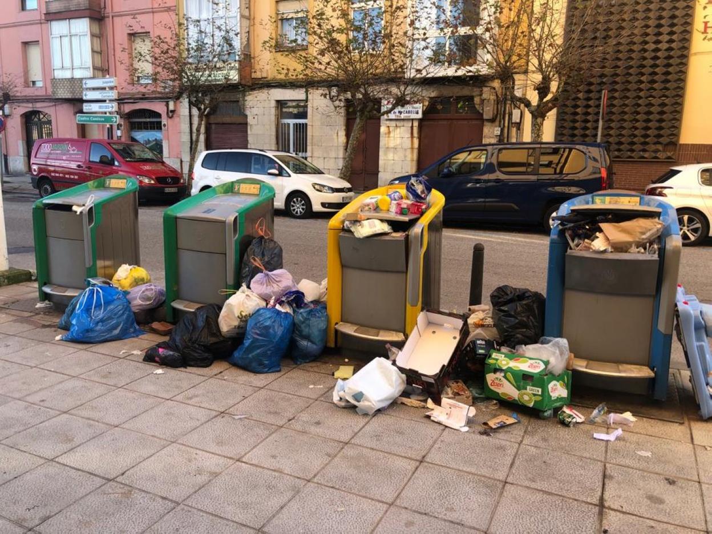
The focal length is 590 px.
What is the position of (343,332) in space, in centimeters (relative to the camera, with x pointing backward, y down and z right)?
(-457, 51, -10)

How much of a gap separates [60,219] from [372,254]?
10.9 feet

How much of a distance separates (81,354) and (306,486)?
2.77 m

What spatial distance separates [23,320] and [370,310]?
11.8 feet

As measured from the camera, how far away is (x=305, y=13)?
1973cm

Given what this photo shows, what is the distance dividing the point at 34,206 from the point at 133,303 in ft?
4.97

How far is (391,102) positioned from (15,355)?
15.7m

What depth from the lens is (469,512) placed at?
9.04 ft

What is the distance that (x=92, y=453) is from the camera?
326 cm

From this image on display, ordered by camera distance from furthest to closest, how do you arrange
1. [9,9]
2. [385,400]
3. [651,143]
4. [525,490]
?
[9,9] → [651,143] → [385,400] → [525,490]

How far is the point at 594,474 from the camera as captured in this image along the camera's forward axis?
10.2 feet

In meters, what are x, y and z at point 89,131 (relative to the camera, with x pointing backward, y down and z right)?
(-25.80, -5.97, -11.72)

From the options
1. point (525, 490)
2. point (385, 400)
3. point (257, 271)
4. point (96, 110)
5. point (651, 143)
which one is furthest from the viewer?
point (96, 110)

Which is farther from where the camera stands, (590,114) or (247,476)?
(590,114)

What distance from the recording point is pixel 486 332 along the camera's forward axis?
14.5 feet

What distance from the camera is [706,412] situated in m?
3.67

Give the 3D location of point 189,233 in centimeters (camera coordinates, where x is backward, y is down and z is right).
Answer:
(-513, -30, -146)

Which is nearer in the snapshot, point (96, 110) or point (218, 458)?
point (218, 458)

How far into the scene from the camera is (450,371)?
162 inches

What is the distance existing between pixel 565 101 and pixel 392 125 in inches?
218

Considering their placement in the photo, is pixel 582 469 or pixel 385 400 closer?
pixel 582 469

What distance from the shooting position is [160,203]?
17.4 metres

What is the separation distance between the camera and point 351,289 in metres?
4.58
